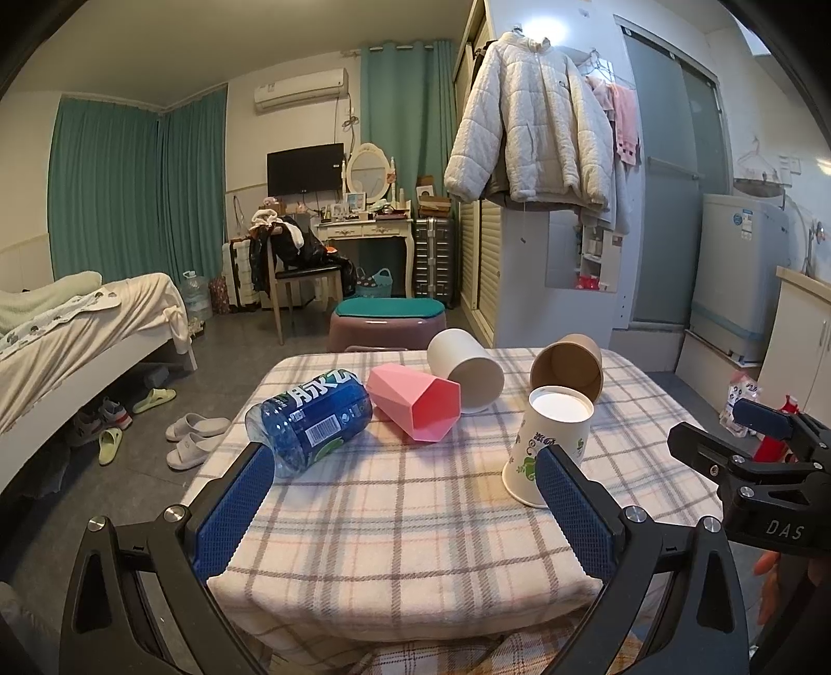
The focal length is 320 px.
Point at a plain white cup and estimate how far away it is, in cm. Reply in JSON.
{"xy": [457, 357], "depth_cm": 33.9}
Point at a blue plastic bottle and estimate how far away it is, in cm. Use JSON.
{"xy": [312, 418], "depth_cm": 26.0}
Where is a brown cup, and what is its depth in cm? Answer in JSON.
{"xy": [572, 362], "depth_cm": 37.9}
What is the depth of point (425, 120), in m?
2.228
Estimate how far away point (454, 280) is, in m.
2.457
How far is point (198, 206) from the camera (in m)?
2.636
